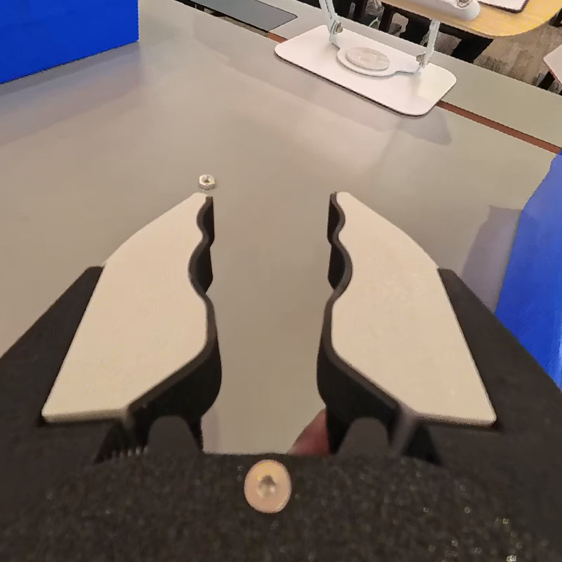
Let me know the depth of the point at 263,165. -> Around 34.3 cm
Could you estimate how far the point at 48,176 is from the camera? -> Around 29.6 cm
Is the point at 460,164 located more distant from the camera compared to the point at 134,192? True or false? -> True
